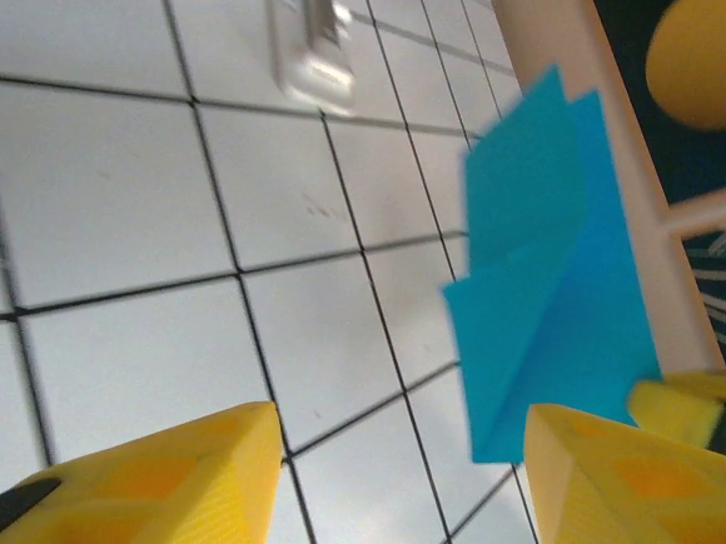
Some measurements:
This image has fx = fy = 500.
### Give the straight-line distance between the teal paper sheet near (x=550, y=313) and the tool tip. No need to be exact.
Right now, the teal paper sheet near (x=550, y=313) is 0.16 m from the gripper tips.

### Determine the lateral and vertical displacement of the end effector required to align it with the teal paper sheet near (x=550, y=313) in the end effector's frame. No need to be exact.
Aligning the claw with the teal paper sheet near (x=550, y=313) in the tool frame takes 0.07 m right and 0.06 m down.

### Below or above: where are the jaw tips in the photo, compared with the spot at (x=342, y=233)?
In the photo, the jaw tips are below the spot at (x=342, y=233).

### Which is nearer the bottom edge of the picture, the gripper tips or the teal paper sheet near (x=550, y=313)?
The gripper tips are nearer the bottom of the picture than the teal paper sheet near (x=550, y=313).

